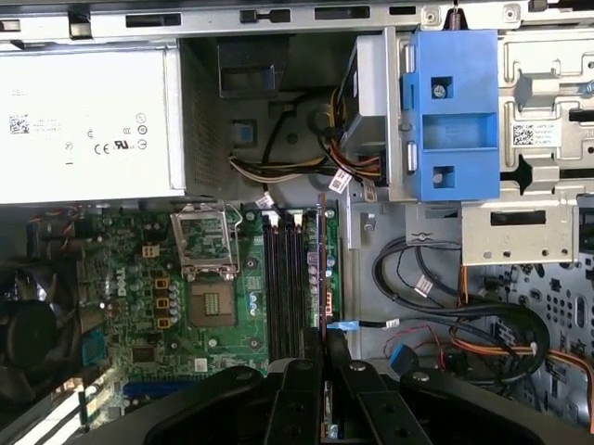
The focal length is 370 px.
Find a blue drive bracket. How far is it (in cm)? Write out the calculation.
Location: (450, 92)
Endpoints: (448, 31), (452, 200)
Span in pixels = sqrt((452 - 448)**2 + (200 - 31)**2) = 169 px
Physical span ~ 8.1 cm
Depth = focal length * physical span / span in pixels = 370 * 8.1 / 169 = 17.7 cm
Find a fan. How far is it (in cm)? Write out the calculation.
Location: (40, 324)
Endpoints: (39, 261), (39, 395)
Span in pixels = 395 - 261 = 134 px
Physical span ~ 9.0 cm
Depth = focal length * physical span / span in pixels = 370 * 9.0 / 134 = 24.9 cm
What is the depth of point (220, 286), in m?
0.335
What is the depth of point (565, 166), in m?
0.186
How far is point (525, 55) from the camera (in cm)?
18.3
